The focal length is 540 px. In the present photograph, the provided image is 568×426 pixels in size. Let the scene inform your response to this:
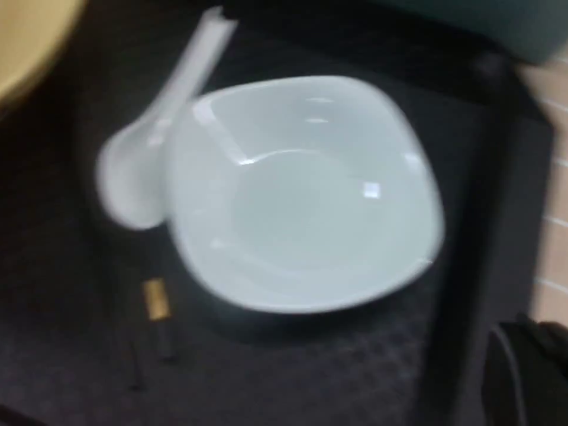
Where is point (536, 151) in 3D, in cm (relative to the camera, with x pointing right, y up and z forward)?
(13.5, 3.3, 27.8)

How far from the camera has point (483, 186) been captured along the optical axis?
29.0cm

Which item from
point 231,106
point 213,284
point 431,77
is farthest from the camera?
point 431,77

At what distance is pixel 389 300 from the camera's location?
0.270m

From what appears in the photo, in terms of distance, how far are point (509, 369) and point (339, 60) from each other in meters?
0.281

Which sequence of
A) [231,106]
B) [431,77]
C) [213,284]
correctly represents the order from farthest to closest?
1. [431,77]
2. [231,106]
3. [213,284]

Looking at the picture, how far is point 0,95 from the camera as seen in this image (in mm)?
214

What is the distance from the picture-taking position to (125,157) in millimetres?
269

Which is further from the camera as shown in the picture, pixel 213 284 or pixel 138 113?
pixel 138 113

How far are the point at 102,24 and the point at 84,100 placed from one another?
0.058 meters

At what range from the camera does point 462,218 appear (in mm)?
291

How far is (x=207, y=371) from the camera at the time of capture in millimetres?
254

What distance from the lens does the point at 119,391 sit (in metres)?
0.250

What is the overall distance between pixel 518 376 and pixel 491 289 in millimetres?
168

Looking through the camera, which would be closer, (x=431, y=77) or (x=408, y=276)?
(x=408, y=276)

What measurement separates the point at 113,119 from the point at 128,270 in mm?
93

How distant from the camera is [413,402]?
24.8 cm

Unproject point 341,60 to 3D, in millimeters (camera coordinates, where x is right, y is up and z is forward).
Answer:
(37, 96, 340)

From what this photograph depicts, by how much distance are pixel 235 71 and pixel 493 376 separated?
274mm

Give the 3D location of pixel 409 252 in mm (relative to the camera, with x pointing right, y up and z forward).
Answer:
(59, -18, 248)

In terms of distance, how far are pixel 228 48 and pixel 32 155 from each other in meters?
0.129

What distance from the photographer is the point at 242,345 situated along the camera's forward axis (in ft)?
0.851

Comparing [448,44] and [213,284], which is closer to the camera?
[213,284]
